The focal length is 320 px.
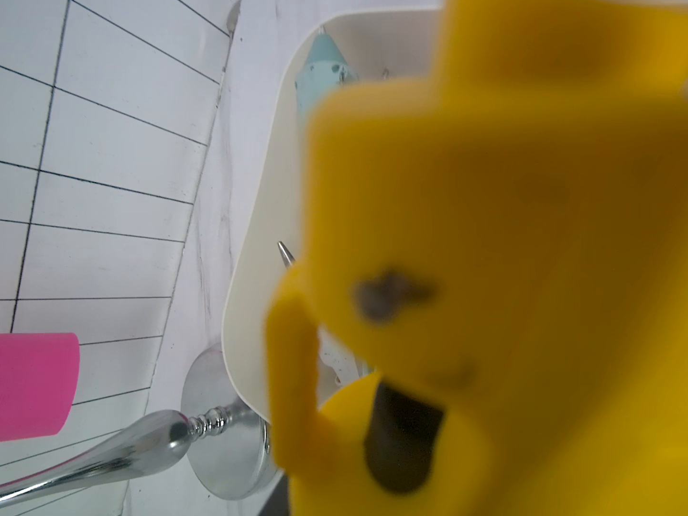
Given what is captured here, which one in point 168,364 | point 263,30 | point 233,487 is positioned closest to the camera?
point 233,487

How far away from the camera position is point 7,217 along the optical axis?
33.6cm

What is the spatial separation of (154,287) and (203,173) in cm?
15.4

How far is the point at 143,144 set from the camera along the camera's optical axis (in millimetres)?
399

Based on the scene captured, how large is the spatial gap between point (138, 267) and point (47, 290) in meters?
0.081

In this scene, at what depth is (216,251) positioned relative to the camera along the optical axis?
38.5 centimetres

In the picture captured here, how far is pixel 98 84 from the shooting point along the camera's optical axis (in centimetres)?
35.8

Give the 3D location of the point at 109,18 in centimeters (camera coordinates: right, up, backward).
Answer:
(-22.7, 22.0, -35.0)

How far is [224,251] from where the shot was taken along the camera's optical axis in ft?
1.238

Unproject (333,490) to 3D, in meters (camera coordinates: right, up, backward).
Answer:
(-0.002, -0.038, -0.056)

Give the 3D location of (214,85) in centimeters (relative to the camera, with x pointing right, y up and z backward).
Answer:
(-15.6, 19.9, -42.1)

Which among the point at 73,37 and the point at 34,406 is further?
the point at 73,37

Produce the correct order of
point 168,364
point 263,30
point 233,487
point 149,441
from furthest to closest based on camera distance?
point 168,364 → point 263,30 → point 233,487 → point 149,441

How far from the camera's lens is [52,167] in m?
0.351

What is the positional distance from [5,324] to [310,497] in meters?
0.435

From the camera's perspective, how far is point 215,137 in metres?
0.401

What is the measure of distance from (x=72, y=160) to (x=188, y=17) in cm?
19.3

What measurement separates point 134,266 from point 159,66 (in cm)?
21.8

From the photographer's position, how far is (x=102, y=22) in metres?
0.347

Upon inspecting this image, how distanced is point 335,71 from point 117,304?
38.0cm

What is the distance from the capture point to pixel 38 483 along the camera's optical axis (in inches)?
9.05

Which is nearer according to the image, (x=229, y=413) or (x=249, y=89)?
(x=229, y=413)
